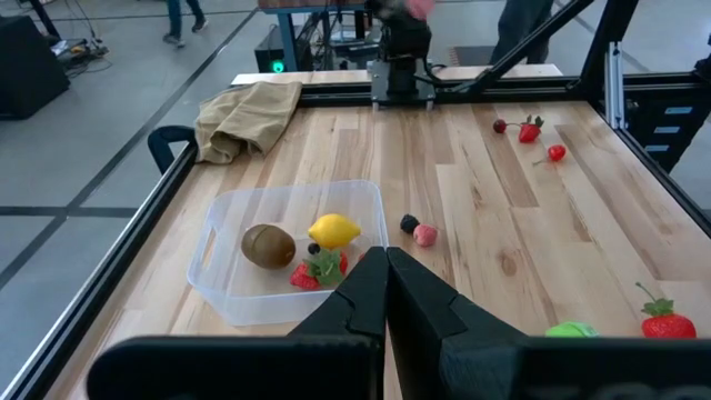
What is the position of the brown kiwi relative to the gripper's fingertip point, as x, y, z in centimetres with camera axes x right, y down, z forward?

(-11.5, 2.7, 30.9)

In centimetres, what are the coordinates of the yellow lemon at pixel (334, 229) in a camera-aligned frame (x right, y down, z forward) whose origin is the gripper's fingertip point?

(-3.8, 1.2, 32.0)

